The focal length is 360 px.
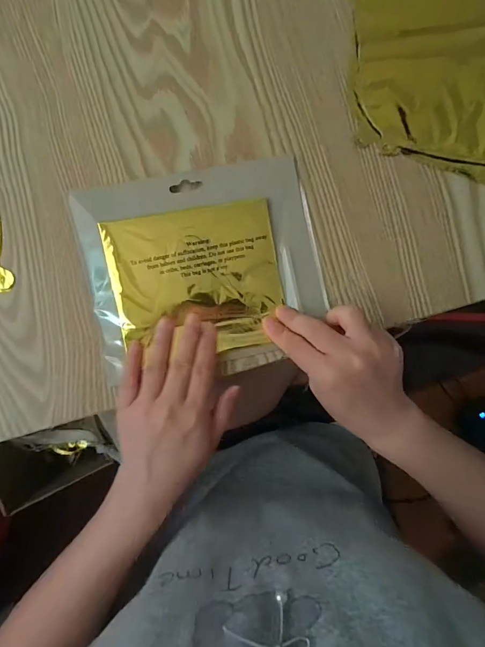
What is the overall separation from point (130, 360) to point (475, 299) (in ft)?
1.007

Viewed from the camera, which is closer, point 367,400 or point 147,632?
point 147,632

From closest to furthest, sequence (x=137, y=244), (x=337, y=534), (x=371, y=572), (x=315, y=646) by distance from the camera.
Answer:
1. (x=315, y=646)
2. (x=371, y=572)
3. (x=337, y=534)
4. (x=137, y=244)

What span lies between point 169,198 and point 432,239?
0.774 feet

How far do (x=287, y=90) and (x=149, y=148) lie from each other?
13.1cm

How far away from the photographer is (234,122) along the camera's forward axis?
0.314 metres

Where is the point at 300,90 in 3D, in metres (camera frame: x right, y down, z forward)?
(0.052, -0.206, 0.320)

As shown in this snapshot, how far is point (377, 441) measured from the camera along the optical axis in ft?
0.950

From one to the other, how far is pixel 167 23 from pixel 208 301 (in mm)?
244

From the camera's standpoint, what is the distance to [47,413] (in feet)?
0.980

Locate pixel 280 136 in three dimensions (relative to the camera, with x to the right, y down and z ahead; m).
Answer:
(0.033, -0.164, 0.316)

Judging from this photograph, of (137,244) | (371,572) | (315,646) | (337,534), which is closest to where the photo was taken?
(315,646)

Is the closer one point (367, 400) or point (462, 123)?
point (367, 400)

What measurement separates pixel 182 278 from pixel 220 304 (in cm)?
3.9

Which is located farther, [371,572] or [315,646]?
[371,572]

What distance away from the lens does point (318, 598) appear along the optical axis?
0.220 meters

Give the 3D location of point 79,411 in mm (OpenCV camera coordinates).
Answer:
(-136, 73, 301)

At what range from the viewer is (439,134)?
0.321 meters

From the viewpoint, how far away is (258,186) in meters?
0.311

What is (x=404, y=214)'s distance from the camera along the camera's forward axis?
323 mm

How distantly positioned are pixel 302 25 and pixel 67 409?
1.282 feet

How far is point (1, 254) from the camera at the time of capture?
29.8 centimetres

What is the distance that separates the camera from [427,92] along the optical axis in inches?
12.54
